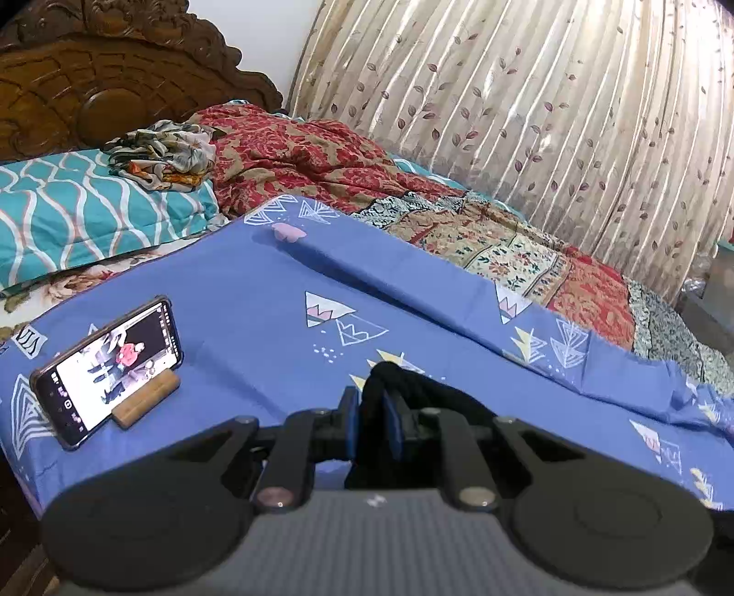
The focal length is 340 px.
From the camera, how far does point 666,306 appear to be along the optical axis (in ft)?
2.757

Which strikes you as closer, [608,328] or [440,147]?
[608,328]

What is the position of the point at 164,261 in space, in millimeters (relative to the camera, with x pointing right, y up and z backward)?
(-341, 87, -471)

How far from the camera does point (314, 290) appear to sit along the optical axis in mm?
554

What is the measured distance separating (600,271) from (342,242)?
78.9cm

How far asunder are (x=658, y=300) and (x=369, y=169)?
1.023 m

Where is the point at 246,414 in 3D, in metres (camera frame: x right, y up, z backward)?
(-0.119, -0.091, -0.289)

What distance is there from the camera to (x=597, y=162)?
1.054 metres

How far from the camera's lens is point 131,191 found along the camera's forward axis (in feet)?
1.489

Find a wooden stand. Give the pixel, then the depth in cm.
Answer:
[147, 399], 25.7 cm

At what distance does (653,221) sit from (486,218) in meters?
0.830

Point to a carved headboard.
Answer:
[92, 69]

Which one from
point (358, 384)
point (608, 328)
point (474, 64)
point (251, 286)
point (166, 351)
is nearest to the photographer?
point (166, 351)

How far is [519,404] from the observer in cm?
44.3

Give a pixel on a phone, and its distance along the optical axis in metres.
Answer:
(106, 367), 0.222 metres

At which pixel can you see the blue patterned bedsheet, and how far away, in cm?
(257, 284), 50.3 cm

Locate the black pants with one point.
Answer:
(403, 381)

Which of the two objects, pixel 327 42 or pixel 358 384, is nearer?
pixel 358 384

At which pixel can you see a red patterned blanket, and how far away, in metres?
(321, 161), 0.833 metres

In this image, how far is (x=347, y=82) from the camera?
122.3cm

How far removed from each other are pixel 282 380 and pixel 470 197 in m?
0.992

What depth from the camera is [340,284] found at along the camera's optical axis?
60.3 cm

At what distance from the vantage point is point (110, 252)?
0.414m
